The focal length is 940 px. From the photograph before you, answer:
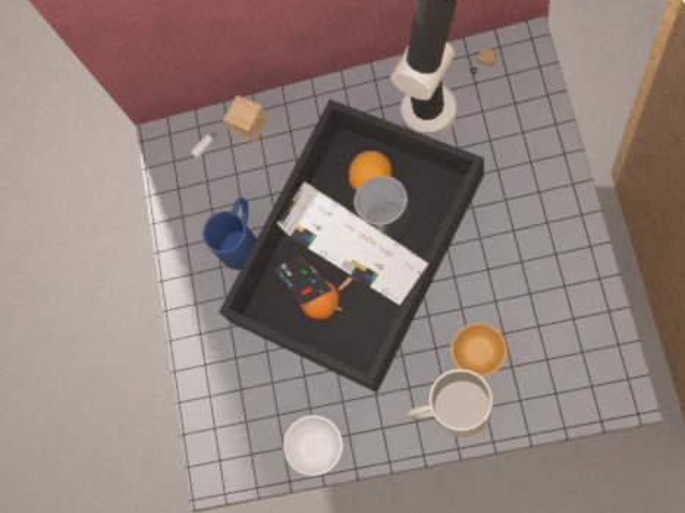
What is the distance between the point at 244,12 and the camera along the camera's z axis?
4.599 feet

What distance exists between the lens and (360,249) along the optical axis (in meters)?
1.307

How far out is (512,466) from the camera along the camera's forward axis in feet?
7.136

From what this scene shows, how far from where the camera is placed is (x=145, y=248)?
2.471 metres

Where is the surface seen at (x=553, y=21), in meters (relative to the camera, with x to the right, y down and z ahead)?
(0.537, -0.600, 2.482)

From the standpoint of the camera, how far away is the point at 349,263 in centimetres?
130.7

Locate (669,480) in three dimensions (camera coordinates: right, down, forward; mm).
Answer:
(723, 497, 2120)

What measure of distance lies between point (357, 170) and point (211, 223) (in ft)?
0.785

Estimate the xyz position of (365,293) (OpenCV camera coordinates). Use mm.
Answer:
(36, 59, 1467)

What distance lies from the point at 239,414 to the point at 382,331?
0.837 feet

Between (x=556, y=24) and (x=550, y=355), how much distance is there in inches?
52.27

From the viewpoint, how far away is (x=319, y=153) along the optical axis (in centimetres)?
151.4

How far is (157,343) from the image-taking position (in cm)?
238.9

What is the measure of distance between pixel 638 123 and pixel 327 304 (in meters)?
0.905

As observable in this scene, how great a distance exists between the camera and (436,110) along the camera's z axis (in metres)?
1.476

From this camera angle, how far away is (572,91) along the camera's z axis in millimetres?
2419
